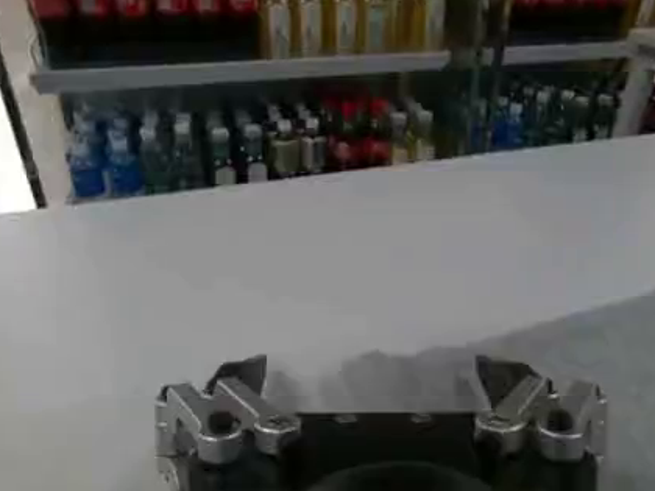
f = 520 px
**Which is closer to the camera if you compare the spot at pixel 467,180 and the spot at pixel 184,276?**
spot at pixel 184,276

**At what distance from the camera does the spot at pixel 649,47 appear, in meters? Leave out the unit.**
1.120

**Please determine whether the spot at pixel 189,17 is closer to the camera than the spot at pixel 524,314.**
No

**please estimate depth for the spot at pixel 387,13
I need it in meters. Leave out the unit.**
1.129

**Guess how far the spot at pixel 295,153 is from the lens. I need it in meters. Leave out the unit.**
1.203

**How much is the distance from the spot at pixel 184,276 to the spot at pixel 524,314, in meters? Leave out the unit.**
0.188

